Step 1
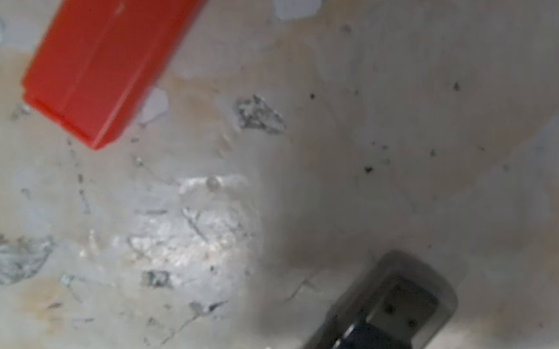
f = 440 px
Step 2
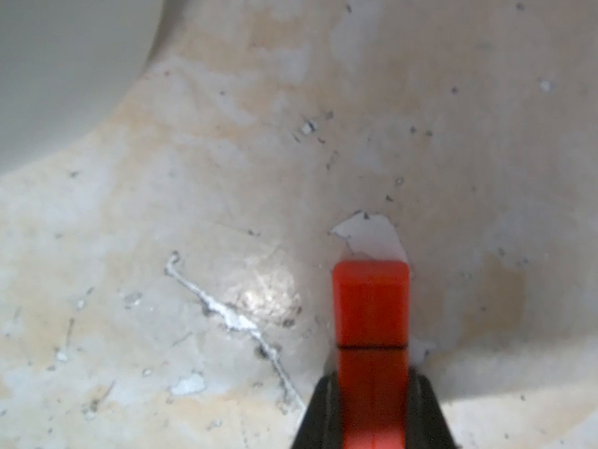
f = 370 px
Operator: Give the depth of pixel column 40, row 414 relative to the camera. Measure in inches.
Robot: I'd say 4.6 inches.
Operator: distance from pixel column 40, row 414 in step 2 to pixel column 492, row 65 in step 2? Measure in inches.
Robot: My estimate is 5.6 inches.
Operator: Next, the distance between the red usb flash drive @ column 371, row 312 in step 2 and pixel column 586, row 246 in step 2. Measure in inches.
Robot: Just about 2.0 inches.
